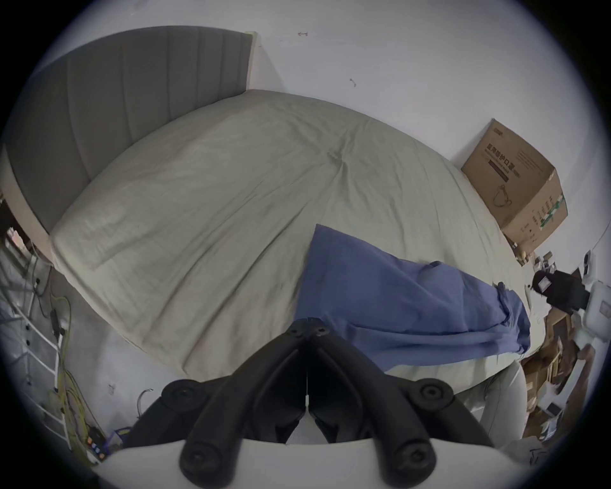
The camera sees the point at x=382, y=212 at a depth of 29.7 cm.
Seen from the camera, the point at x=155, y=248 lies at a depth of 16.6 cm.
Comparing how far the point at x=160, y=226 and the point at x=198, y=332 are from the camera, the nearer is the point at x=198, y=332.
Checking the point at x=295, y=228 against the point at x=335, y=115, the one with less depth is the point at x=295, y=228.
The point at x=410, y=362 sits 15.3 cm from the camera.
